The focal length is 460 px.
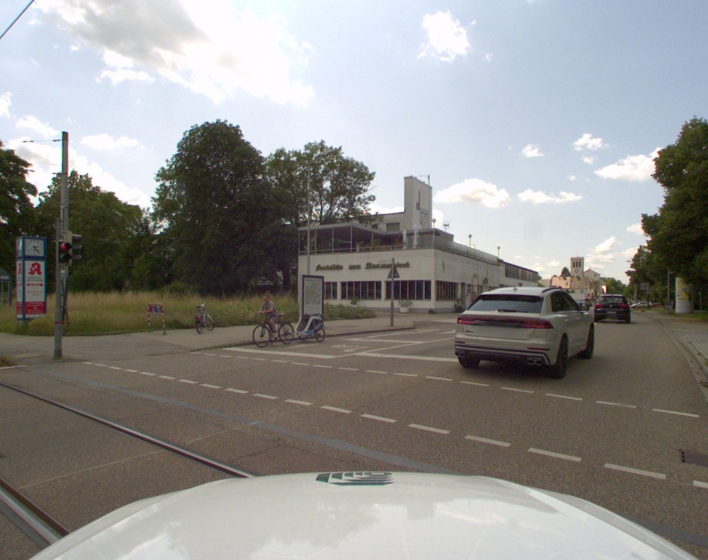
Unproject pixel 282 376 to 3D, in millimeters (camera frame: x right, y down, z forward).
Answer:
(-1368, 1818, 8736)

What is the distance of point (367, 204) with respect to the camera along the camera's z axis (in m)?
55.5

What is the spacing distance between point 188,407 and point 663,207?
110ft

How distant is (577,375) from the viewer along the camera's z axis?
29.2ft

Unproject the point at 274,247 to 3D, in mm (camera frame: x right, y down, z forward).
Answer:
(-7715, -3011, 44460)

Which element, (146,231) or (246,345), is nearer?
(246,345)

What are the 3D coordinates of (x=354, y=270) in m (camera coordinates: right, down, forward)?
(0.03, -0.73, 38.87)

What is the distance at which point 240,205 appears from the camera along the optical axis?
42124 millimetres

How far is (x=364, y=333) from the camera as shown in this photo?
2002 cm

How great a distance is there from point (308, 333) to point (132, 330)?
7218mm

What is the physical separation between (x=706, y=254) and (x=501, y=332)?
2571 cm

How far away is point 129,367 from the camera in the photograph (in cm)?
1028

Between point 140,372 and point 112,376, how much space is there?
0.55 metres

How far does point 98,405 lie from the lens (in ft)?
21.2

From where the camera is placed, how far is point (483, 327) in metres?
8.35

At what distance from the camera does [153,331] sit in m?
17.8

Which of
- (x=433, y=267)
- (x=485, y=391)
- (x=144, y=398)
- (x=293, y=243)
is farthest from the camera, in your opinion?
(x=293, y=243)

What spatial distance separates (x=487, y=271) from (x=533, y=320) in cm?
4150

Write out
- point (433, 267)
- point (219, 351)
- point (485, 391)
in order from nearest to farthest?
point (485, 391), point (219, 351), point (433, 267)

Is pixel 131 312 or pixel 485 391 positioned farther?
pixel 131 312

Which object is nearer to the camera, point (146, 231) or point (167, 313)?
point (167, 313)

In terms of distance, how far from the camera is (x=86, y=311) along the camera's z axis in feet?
64.5

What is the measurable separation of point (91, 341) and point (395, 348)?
9.81 meters
